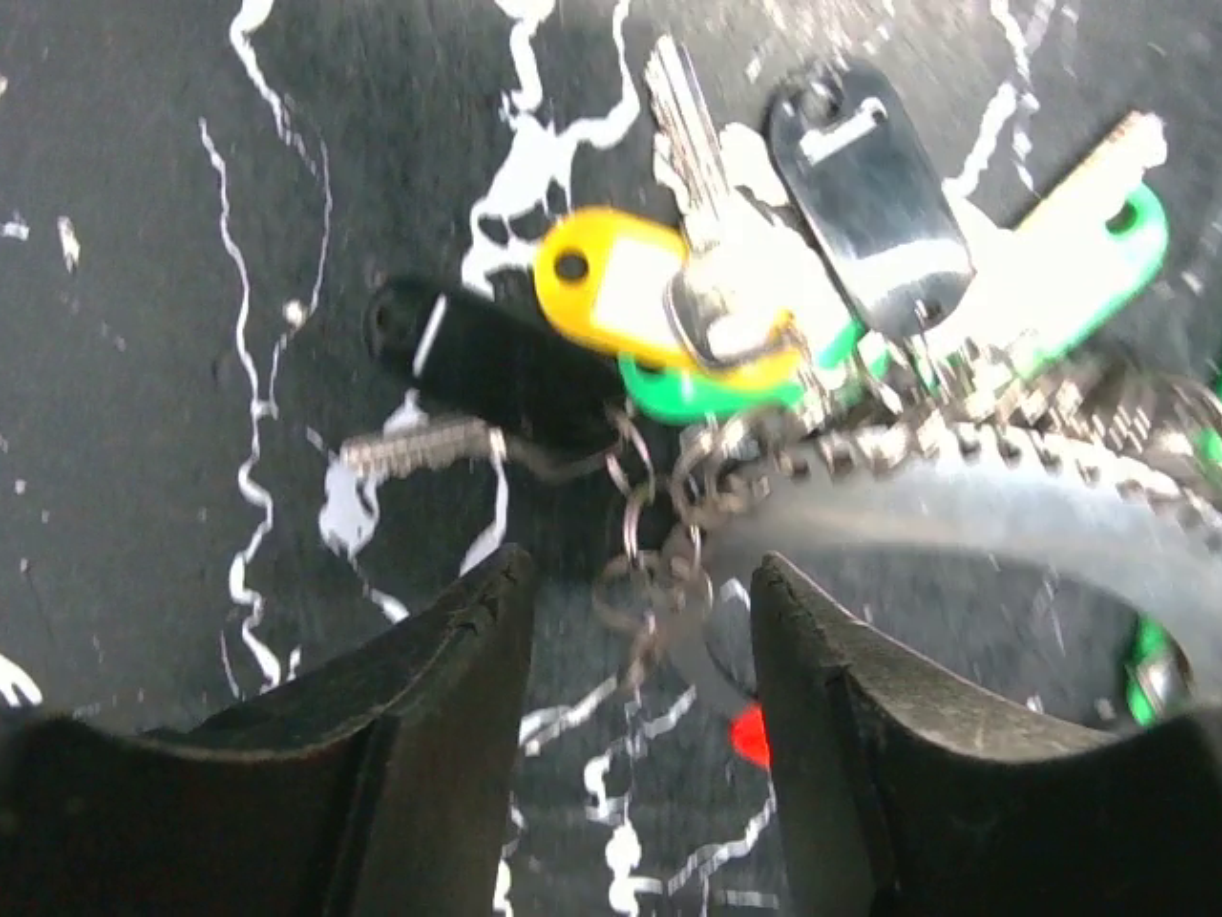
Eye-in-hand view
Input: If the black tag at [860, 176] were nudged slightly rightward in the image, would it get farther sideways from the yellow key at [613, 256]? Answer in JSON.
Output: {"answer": "yes"}
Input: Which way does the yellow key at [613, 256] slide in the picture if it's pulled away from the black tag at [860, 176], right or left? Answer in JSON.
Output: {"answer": "left"}
